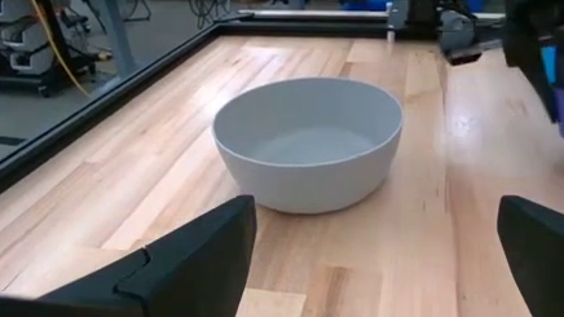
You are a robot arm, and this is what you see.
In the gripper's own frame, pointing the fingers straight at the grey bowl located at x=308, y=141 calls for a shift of 4.5 cm left and 8.6 cm down.
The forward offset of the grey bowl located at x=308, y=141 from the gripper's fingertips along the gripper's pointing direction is 30.1 cm.
